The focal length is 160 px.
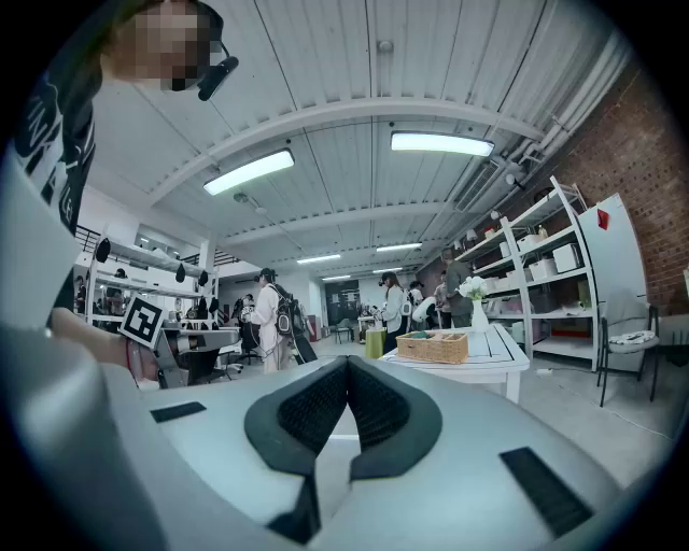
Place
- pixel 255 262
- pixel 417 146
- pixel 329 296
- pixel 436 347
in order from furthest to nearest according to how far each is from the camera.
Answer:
pixel 329 296, pixel 255 262, pixel 417 146, pixel 436 347

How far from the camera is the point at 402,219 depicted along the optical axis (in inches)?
141.97

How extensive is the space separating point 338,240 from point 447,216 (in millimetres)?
2889

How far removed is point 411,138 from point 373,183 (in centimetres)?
120.8

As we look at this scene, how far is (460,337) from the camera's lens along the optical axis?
59.6cm

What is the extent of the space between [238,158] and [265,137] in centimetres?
67.3

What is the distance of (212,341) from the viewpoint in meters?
0.210

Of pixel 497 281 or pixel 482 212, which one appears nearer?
pixel 497 281

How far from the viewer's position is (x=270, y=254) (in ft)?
15.321

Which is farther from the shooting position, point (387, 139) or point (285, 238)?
point (285, 238)

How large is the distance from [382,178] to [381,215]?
85.7 centimetres

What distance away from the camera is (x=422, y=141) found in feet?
4.206

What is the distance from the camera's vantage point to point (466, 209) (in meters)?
2.655

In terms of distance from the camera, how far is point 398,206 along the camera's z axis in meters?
3.028

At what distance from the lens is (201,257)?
2.804m

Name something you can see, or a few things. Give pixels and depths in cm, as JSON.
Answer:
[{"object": "white vase", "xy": [478, 315], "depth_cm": 83.8}]

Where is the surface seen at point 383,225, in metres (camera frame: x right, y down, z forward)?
(0.885, -1.278, 3.840)

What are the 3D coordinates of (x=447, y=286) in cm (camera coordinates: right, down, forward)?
(139.8, 13.3, 207.5)
